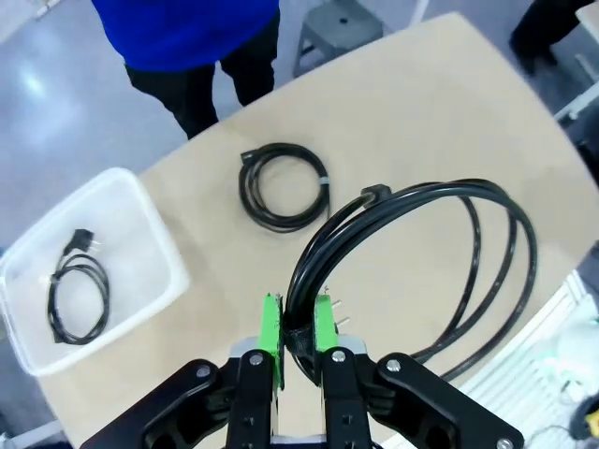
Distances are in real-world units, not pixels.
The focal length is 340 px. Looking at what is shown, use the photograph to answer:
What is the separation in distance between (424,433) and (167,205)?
530 mm

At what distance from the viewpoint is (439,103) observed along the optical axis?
570 millimetres

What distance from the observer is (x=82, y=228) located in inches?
19.11

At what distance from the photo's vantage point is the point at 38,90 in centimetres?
164.6

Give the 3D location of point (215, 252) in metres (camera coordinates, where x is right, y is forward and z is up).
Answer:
(-0.131, 0.523, -0.034)

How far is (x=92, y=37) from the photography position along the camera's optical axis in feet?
5.613

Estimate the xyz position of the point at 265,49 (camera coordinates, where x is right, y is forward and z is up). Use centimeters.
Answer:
(-9.1, 82.7, 49.1)

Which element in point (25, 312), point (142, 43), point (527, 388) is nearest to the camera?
point (25, 312)

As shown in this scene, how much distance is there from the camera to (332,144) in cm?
55.4

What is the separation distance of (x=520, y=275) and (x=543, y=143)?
28.6 centimetres

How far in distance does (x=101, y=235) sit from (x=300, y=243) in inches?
13.43

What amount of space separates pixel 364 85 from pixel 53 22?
273.8cm

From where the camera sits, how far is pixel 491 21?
5.489 feet

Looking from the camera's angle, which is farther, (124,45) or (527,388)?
(527,388)

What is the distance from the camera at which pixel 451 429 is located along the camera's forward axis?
75 mm

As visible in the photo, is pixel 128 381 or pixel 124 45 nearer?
pixel 128 381

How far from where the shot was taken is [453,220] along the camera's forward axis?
52.8cm
